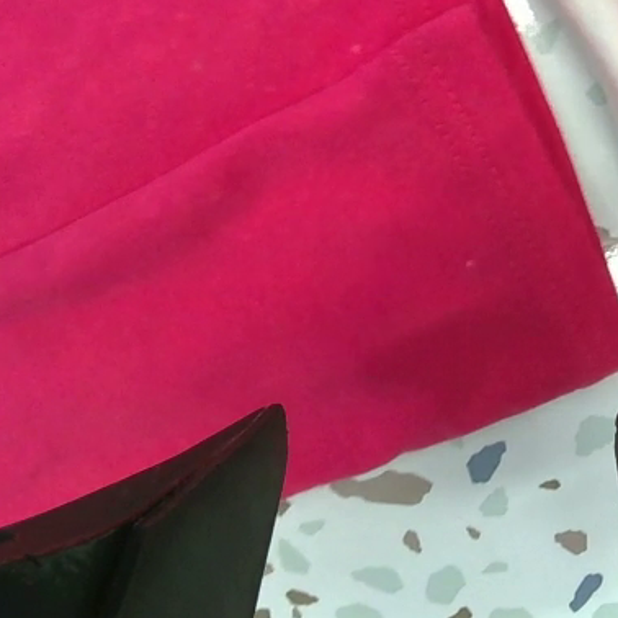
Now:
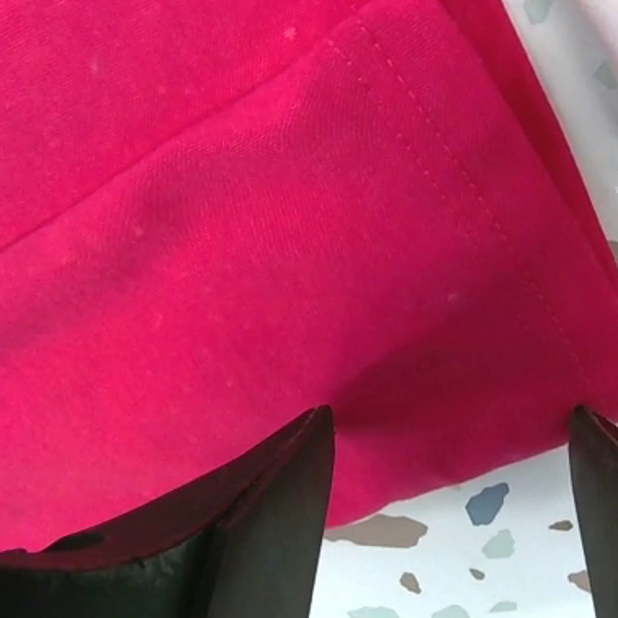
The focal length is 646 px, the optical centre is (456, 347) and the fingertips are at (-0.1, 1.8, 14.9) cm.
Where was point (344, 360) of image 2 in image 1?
[374, 318]
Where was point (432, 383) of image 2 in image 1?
[447, 341]
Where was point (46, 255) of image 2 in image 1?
[136, 211]
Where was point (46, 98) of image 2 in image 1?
[154, 88]
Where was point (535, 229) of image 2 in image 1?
[538, 212]
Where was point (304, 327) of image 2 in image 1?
[343, 287]
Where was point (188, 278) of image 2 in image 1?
[251, 240]
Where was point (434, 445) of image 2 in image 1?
[444, 401]
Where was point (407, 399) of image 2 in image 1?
[425, 356]
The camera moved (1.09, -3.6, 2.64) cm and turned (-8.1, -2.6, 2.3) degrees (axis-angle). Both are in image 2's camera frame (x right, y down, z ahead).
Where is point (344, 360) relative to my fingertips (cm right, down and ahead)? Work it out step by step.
In image 1: (374, 318)
Lens distortion: small
Without the rotation = (374, 318) rotated by (8.1, 2.6, -2.3) degrees = (400, 228)
Disparity in y = 228 − 360 = -132 px
Pixels from centre = 228 − 347 = -119 px
Depth = (focal length × move down − pixels from centre × move ahead) ÷ disparity = (646 × (-3.6) − (-119) × 2.64) ÷ (-132) = (-2325.6 − (-314.16)) ÷ (-132) = -2011.44 ÷ (-132) = 15.2 cm
Right of the camera = (x − centre x) × depth ÷ focal length = (344 − 456) × 15.2 ÷ 646 = -2.6 cm
Down from the camera = (y − centre y) × depth ÷ focal length = (360 − 347) × 15.2 ÷ 646 = 0.3 cm
From the fingertips = (right, down, depth) − fingertips = (-2.6, 0.3, 15.2) − (-0.1, 1.8, 14.9) = (-2.5, -1.5, 0.3) cm
Between the fingers? maybe
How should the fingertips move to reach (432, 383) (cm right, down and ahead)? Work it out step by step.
In image 1: (447, 341)
Lens distortion: small
Without the rotation = (447, 341) rotated by (8.1, 2.6, -2.3) degrees = (474, 249)
Disparity in y = 249 − 383 = -134 px
Pixels from centre = 249 − 347 = -98 px
Depth = (focal length × move down − pixels from centre × move ahead) ÷ disparity = (646 × (-3.6) − (-98) × 2.64) ÷ (-134) = (-2325.6 − (-258.72)) ÷ (-134) = -2066.88 ÷ (-134) = 15.4 cm
Right of the camera = (x − centre x) × depth ÷ focal length = (432 − 456) × 15.4 ÷ 646 = -0.6 cm
Down from the camera = (y − centre y) × depth ÷ focal length = (383 − 347) × 15.4 ÷ 646 = 0.9 cm
From the fingertips = (right, down, depth) − fingertips = (-0.6, 0.9, 15.4) − (-0.1, 1.8, 14.9) = (-0.5, -0.9, 0.5) cm
Between the fingers? maybe
